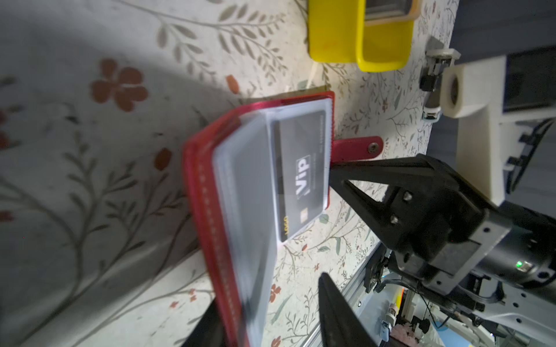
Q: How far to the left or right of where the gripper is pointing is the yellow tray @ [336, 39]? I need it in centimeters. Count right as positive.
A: +3.5
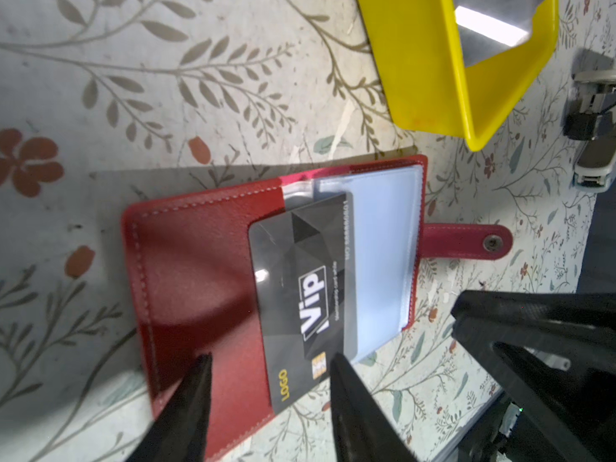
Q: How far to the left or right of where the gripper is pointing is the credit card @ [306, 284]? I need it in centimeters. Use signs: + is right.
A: +1.5
